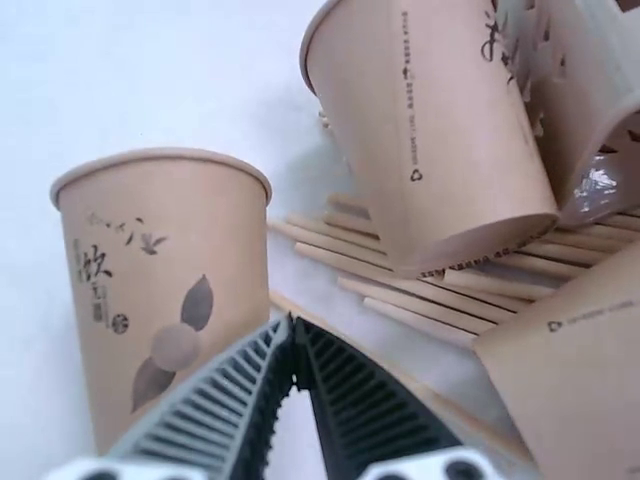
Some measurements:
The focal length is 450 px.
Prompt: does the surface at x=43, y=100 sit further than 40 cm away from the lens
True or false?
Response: False

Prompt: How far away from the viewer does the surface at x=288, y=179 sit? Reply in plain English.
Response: Maybe 18.3 cm.

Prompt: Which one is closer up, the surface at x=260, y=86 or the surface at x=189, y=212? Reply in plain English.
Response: The surface at x=189, y=212, I think.

